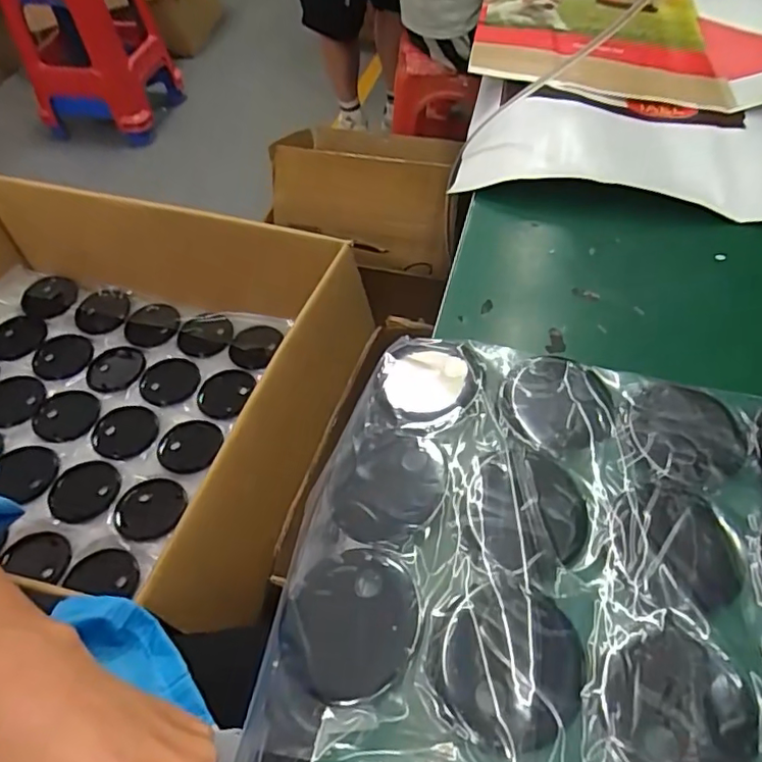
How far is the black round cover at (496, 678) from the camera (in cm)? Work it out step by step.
Opposite edges: (503, 584), (503, 754)
True span ~ 8.3 cm
Span in pixels = 754 - 584 = 170 px
Focal length ~ 570 px
Depth = focal length * true span / span in pixels = 570 * 8.3 / 170 = 27.8 cm
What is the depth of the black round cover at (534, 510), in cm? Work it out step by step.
Opposite edges: (467, 510), (587, 510)
True span ~ 7.0 cm
Span in pixels = 587 - 467 = 120 px
Depth = focal length * true span / span in pixels = 570 * 7.0 / 120 = 33.2 cm
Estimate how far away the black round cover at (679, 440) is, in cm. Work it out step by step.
Opposite edges: (628, 435), (744, 435)
True span ~ 7.5 cm
Span in pixels = 744 - 628 = 116 px
Depth = focal length * true span / span in pixels = 570 * 7.5 / 116 = 36.9 cm
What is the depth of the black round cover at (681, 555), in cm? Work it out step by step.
Opposite edges: (614, 561), (742, 561)
True span ~ 7.2 cm
Span in pixels = 742 - 614 = 128 px
Depth = focal length * true span / span in pixels = 570 * 7.2 / 128 = 32.1 cm
